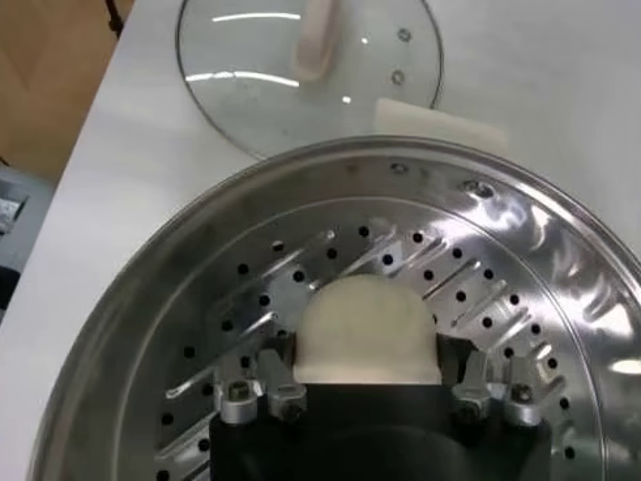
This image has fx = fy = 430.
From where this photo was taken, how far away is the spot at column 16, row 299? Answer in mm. 380 mm.
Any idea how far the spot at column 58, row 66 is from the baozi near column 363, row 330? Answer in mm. 1405 mm.
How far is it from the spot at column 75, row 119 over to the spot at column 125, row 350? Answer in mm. 1246 mm.
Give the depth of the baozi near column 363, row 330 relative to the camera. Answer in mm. 219 mm.
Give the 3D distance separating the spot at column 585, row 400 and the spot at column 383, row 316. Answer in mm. 124 mm.
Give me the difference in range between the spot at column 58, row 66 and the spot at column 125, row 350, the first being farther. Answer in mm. 1060 mm.
